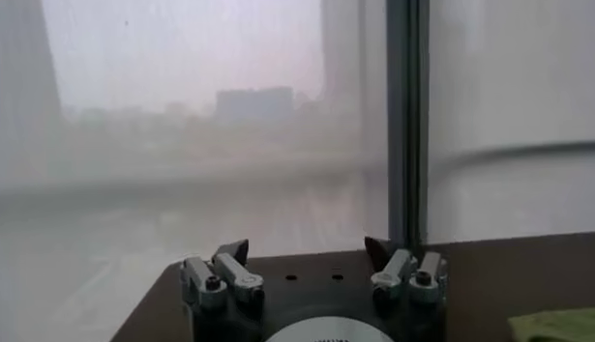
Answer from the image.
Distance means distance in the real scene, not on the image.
How much distance lies between the spot at pixel column 66, row 289 and the spot at pixel column 347, row 181, point to point? 701 mm
Camera-to-spot at pixel column 365, row 145 range? 680 mm
What's the spatial distance between the spot at pixel column 365, row 145 and the spot at pixel column 306, row 204? 181 mm
Under 1000 mm from the camera, the spot at pixel column 365, row 150? yep
What is the depth value of the spot at pixel column 79, row 214? 694 mm
Estimate the camera's range to the spot at pixel column 306, row 204. 705 mm
Judging from the image, how far is the spot at pixel column 79, row 214 from the spot at pixel column 90, row 283? 172 mm
